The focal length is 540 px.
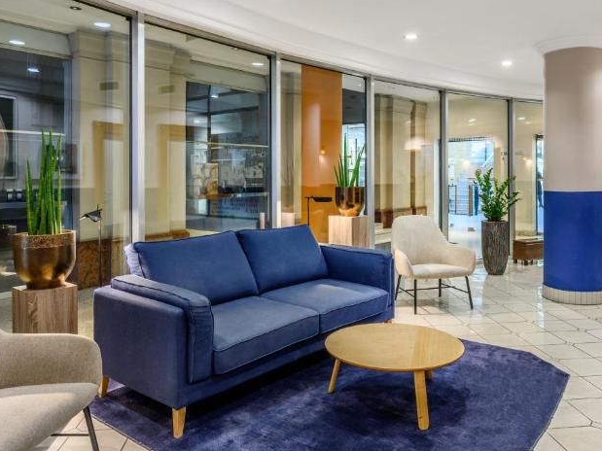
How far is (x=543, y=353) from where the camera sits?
12.5 ft

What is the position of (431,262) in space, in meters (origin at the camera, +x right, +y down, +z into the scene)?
(1.30, 0.37, 5.27)

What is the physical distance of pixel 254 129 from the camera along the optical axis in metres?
4.89

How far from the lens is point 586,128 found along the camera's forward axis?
5032mm

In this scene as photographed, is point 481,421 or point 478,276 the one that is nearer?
point 481,421

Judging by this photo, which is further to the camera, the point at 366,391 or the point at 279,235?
the point at 279,235

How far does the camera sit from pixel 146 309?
282cm

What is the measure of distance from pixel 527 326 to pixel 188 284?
2904mm

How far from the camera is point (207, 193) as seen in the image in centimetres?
451

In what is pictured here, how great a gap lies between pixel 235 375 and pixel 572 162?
3.97m

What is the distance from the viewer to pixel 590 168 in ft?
16.7

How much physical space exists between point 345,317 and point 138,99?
214cm

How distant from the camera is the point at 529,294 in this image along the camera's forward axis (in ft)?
18.6

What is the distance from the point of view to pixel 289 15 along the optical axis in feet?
14.7

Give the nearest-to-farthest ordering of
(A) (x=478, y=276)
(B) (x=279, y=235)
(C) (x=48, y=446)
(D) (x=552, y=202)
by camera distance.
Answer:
1. (C) (x=48, y=446)
2. (B) (x=279, y=235)
3. (D) (x=552, y=202)
4. (A) (x=478, y=276)

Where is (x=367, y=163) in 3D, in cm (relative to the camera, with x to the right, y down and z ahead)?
(76, -71, 604)

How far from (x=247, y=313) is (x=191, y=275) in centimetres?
43

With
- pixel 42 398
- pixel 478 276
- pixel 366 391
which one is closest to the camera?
pixel 42 398

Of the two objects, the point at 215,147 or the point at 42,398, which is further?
the point at 215,147

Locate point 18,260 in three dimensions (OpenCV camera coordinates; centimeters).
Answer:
(-150, 18, 296)

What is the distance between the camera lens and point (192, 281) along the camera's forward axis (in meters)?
3.37

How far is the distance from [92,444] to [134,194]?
1.90m

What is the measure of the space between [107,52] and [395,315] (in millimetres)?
3204
